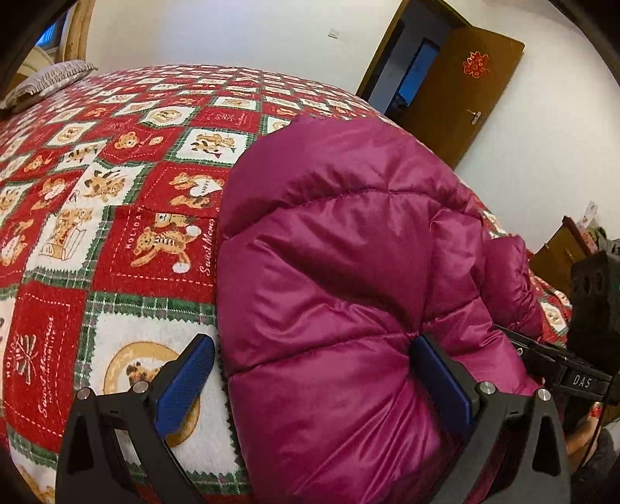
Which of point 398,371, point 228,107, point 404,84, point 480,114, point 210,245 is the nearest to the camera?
point 398,371

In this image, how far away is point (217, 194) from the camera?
177 mm

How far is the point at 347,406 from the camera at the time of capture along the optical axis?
0.071 meters

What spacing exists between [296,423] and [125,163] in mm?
257

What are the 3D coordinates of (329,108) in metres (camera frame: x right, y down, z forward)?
(0.044, -0.420, 0.533)

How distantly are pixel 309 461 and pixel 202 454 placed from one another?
0.052m

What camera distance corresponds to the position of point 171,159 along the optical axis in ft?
0.622

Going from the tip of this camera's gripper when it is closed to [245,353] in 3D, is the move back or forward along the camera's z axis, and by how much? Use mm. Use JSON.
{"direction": "back", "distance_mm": 46}

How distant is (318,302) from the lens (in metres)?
0.091

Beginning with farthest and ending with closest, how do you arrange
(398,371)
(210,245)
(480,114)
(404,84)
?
1. (404,84)
2. (480,114)
3. (210,245)
4. (398,371)

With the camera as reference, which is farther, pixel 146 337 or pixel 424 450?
pixel 146 337

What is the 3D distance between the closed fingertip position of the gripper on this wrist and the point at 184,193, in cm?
14.3

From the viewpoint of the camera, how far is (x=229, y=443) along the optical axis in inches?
3.14

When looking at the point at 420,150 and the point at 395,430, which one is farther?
the point at 420,150

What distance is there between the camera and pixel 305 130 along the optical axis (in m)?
0.110

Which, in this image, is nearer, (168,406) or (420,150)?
(168,406)

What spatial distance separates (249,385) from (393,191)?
0.099 meters

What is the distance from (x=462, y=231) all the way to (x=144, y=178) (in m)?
0.241

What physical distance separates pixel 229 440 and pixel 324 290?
8.0 cm

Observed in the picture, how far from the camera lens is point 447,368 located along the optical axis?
0.247 ft

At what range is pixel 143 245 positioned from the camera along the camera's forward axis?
0.407 feet

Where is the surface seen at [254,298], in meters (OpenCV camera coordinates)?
(-0.022, 0.012, 0.089)

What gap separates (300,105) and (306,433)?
58.5 cm

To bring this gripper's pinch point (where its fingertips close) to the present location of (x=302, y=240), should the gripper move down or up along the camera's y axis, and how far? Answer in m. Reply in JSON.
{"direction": "up", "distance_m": 0.045}

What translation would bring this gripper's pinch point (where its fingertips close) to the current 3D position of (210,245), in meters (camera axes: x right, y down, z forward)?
(-0.065, -0.049, 0.014)

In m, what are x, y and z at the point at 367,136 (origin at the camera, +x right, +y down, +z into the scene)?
(0.029, -0.069, 0.111)

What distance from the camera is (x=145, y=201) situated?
14.6cm
